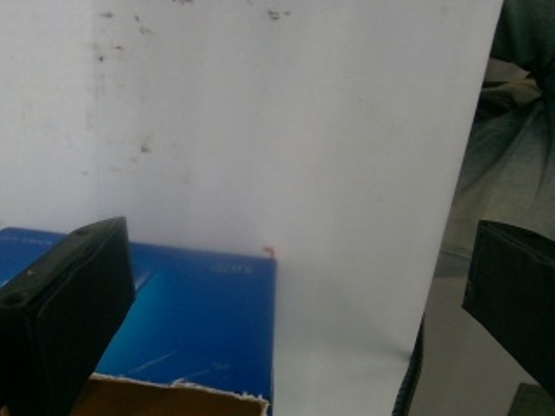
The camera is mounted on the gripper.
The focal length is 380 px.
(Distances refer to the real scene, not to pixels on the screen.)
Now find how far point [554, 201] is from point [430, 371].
0.907 meters
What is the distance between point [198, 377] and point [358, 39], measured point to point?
0.253 meters
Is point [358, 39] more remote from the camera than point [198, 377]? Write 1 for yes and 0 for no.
1
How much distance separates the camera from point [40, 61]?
0.287 meters
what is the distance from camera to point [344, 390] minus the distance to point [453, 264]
-0.078 meters
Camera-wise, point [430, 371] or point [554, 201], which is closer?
point [554, 201]
